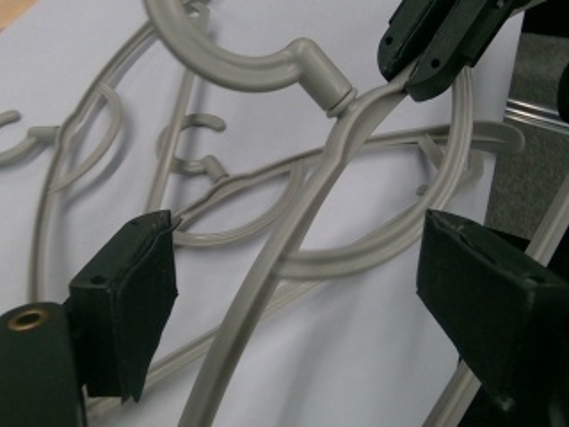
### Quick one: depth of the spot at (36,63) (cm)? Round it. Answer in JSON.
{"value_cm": 36}

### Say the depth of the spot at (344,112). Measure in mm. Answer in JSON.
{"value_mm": 136}

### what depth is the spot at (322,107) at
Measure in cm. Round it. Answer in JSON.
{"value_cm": 14}

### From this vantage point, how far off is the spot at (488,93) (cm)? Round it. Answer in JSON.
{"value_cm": 35}

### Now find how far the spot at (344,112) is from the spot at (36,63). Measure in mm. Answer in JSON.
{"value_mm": 366}

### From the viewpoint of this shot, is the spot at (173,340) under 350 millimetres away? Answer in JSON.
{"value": true}

